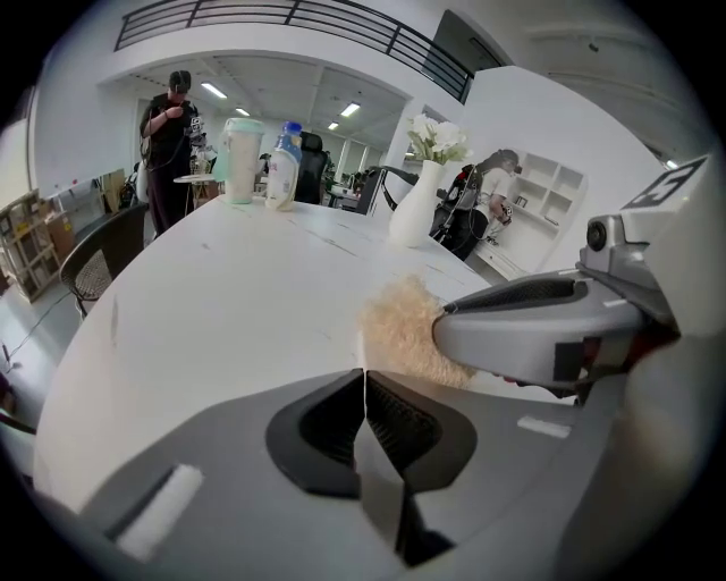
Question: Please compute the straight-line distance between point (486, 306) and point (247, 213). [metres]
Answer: 0.41 metres.

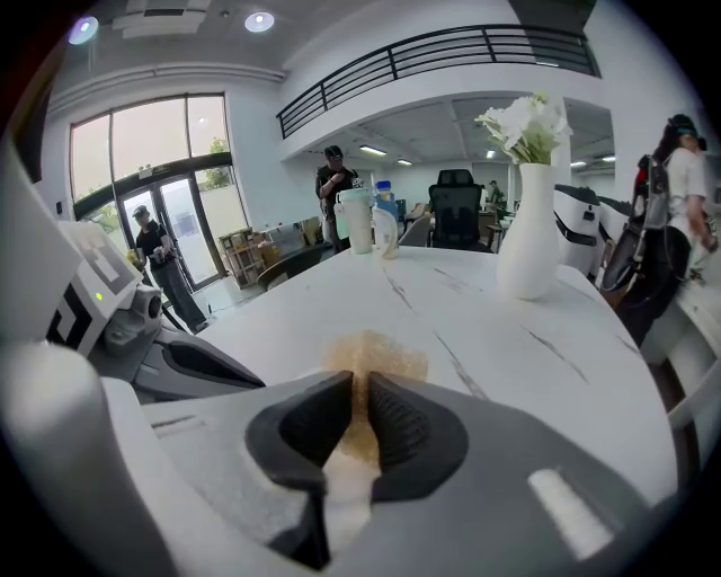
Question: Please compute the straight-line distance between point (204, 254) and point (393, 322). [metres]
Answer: 4.33 metres.

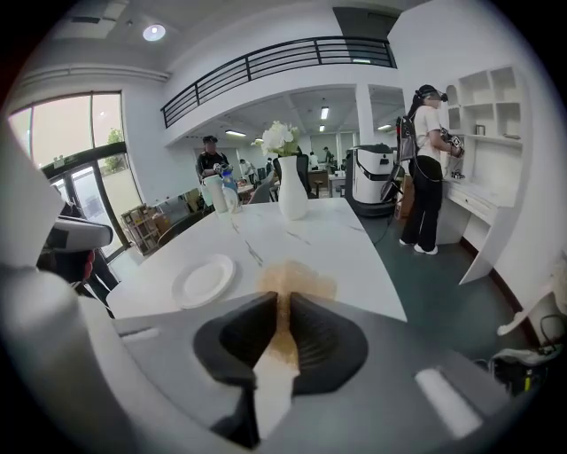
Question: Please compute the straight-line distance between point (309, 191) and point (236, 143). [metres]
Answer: 4.75 metres.

